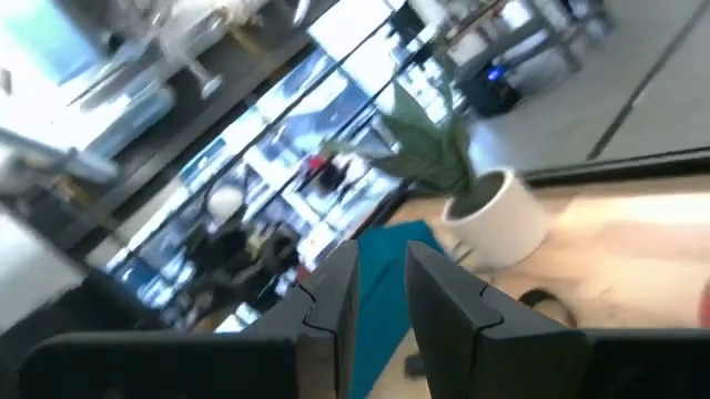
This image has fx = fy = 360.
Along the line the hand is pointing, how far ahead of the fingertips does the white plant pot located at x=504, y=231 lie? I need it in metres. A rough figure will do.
Still 0.26 metres.
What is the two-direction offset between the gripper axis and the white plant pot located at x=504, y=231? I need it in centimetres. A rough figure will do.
It's 15 centimetres right and 11 centimetres down in the gripper's frame.
